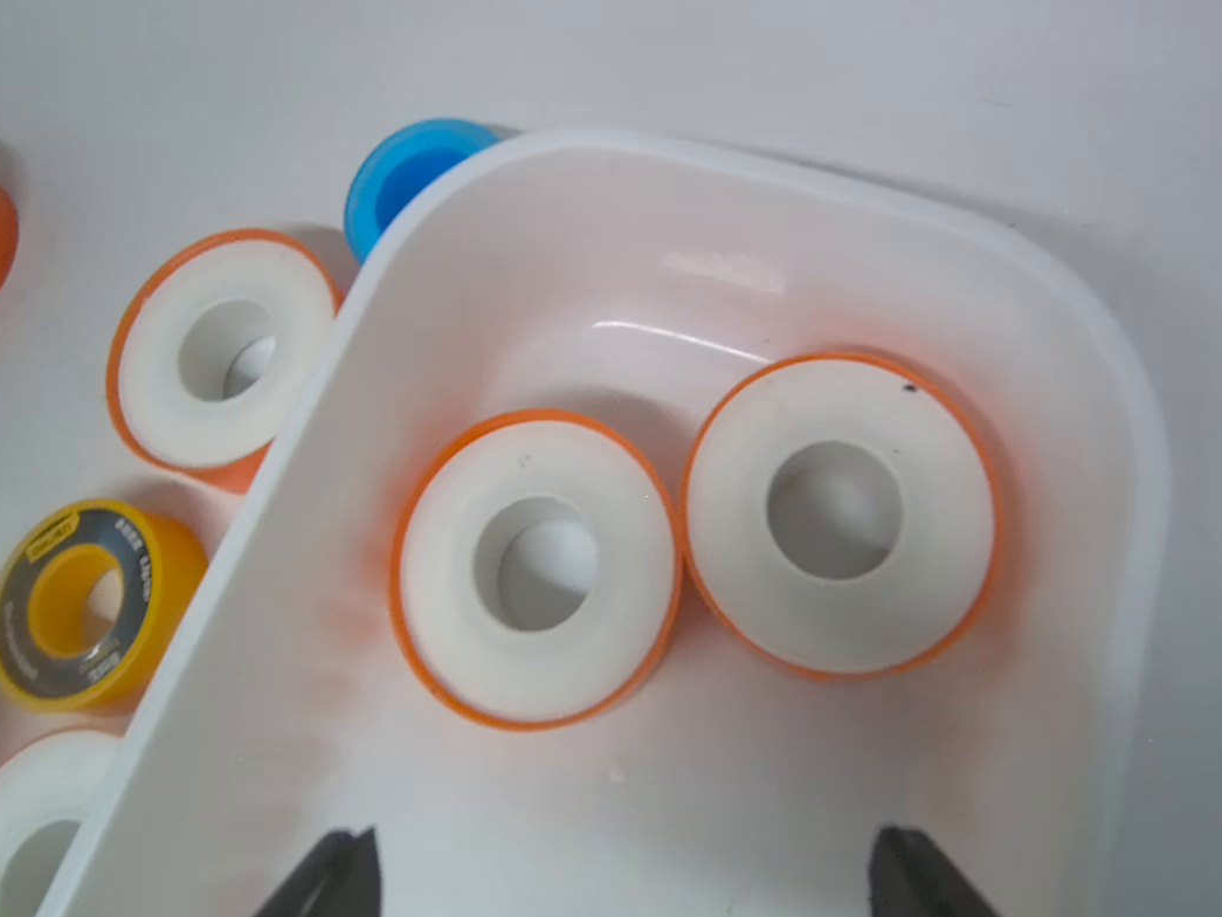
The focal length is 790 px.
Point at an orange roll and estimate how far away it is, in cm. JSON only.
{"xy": [439, 579], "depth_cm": 19.0}
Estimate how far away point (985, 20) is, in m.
0.250
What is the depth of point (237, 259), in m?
0.238
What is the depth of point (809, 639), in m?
0.171
